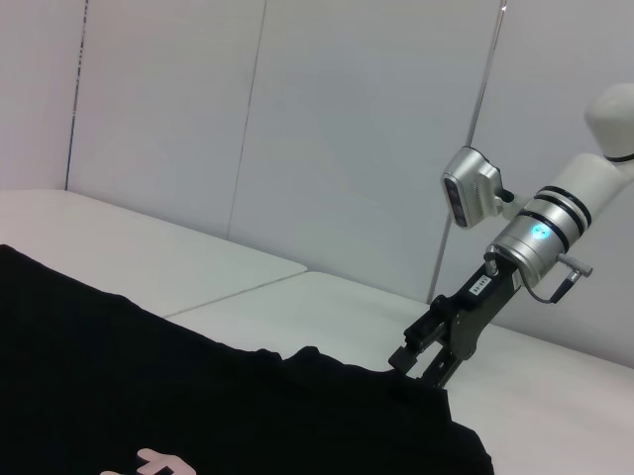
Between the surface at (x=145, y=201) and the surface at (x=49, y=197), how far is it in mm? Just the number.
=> 168
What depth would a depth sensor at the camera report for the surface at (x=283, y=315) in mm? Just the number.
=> 733
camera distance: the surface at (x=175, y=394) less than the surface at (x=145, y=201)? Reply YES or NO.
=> YES.
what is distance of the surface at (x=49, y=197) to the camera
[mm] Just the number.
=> 1097
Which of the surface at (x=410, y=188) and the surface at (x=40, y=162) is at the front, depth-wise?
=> surface at (x=410, y=188)
